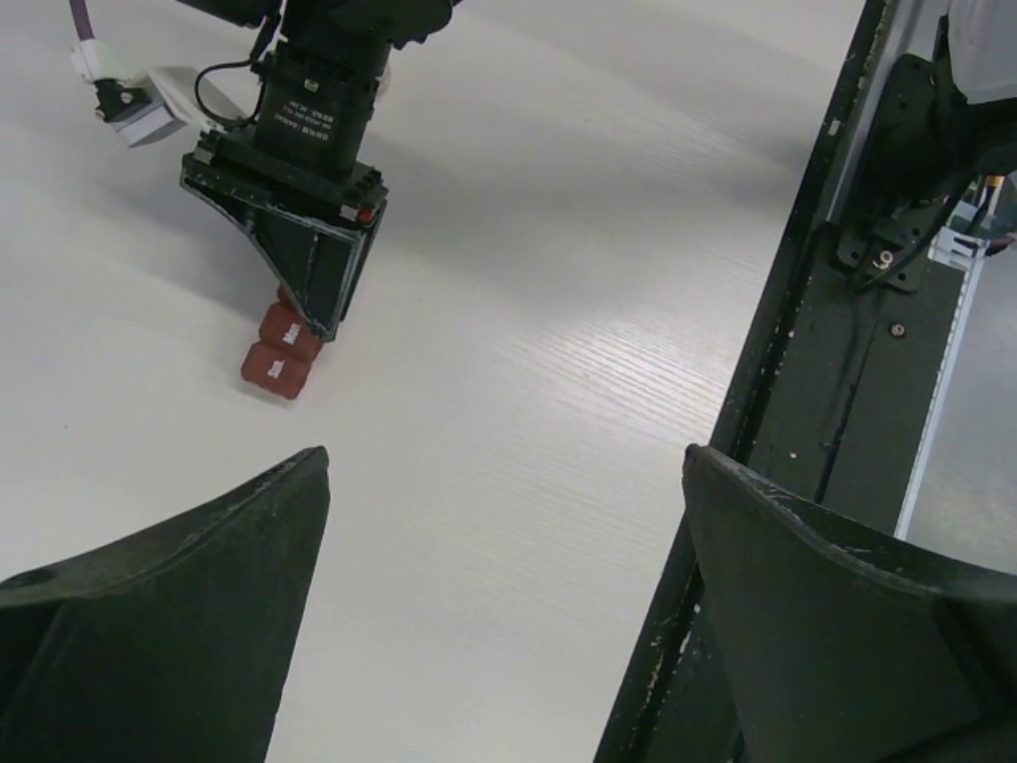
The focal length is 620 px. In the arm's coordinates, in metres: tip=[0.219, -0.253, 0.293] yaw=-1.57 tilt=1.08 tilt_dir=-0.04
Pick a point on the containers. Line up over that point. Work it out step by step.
Containers: at (283, 352)
Spot straight below the gripper: (482, 494)
Error right in the picture ≈ -0.133 m
Error up in the picture ≈ 0.095 m
Picture right, in the arm's axes = (cos(yaw), sin(yaw)) = (cos(-1.57), sin(-1.57)) = (0.001, -1.000)
Picture up, in the arm's axes = (-sin(yaw), cos(yaw)) = (1.000, 0.001)
Move = error right · picture right + error up · picture up = -0.133 · (0.001, -1.000) + 0.095 · (1.000, 0.001) = (0.095, 0.133) m
Target = tip + move = (0.219, -0.253) + (0.095, 0.133) = (0.314, -0.120) m
Distance to move = √(0.095² + 0.133²) = 0.163 m
Lined up before moving (within 0.02 m)? 0.163 ≥ 0.02, so no
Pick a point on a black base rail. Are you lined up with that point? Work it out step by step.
Black base rail: at (827, 366)
Spot straight below the gripper: (482, 494)
Error right in the picture ≈ 0.258 m
Error up in the picture ≈ 0.092 m
Picture right, in the arm's axes = (cos(yaw), sin(yaw)) = (cos(-1.57), sin(-1.57)) = (0.001, -1.000)
Picture up, in the arm's axes = (-sin(yaw), cos(yaw)) = (1.000, 0.001)
Move = error right · picture right + error up · picture up = 0.258 · (0.001, -1.000) + 0.092 · (1.000, 0.001) = (0.092, -0.258) m
Target = tip + move = (0.219, -0.253) + (0.092, -0.258) = (0.311, -0.511) m
Distance to move = √(0.092² + (-0.258)²) = 0.274 m
Lined up (within 0.02 m)? 0.274 ≥ 0.02, so no
